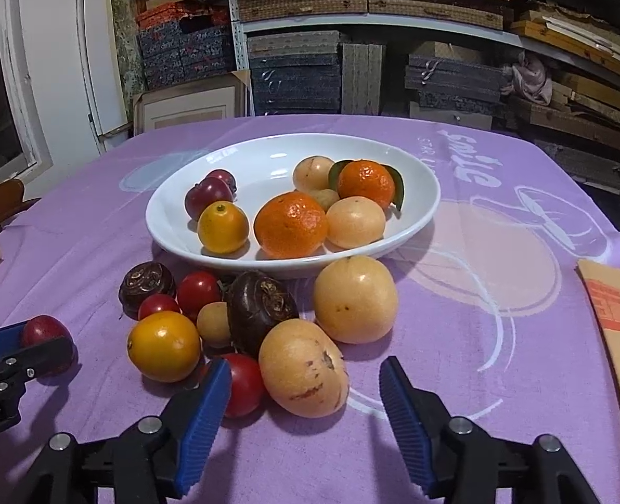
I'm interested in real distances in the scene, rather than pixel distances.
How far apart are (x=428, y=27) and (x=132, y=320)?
1331 millimetres

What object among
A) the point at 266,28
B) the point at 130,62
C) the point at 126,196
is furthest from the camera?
the point at 130,62

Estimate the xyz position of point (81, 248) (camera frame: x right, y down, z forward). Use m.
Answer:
(-0.246, -0.010, 0.281)

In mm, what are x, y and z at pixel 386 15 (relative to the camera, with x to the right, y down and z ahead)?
(296, -929, 969)

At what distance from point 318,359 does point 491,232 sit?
0.223 metres

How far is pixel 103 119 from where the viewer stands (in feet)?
4.072

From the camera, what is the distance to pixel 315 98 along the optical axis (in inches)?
50.26

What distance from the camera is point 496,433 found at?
4.73 inches

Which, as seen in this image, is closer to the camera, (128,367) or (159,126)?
(128,367)

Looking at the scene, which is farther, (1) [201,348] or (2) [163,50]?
(2) [163,50]

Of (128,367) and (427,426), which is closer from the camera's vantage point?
(427,426)

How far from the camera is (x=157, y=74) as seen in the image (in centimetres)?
137.1

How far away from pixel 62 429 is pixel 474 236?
1.115ft

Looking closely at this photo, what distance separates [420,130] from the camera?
0.531 metres

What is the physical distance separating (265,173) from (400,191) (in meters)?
0.164

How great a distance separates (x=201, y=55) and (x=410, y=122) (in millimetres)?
1226

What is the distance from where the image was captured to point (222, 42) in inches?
48.11

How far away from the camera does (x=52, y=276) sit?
24.3 cm

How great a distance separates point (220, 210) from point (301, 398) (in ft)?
0.468

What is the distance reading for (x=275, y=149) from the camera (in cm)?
37.1

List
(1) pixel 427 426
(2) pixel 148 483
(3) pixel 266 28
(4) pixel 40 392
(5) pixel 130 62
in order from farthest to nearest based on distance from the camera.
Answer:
1. (5) pixel 130 62
2. (3) pixel 266 28
3. (4) pixel 40 392
4. (1) pixel 427 426
5. (2) pixel 148 483

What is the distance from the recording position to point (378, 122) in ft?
1.892

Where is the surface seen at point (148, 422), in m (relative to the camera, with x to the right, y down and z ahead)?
(-0.043, 0.044, 0.067)
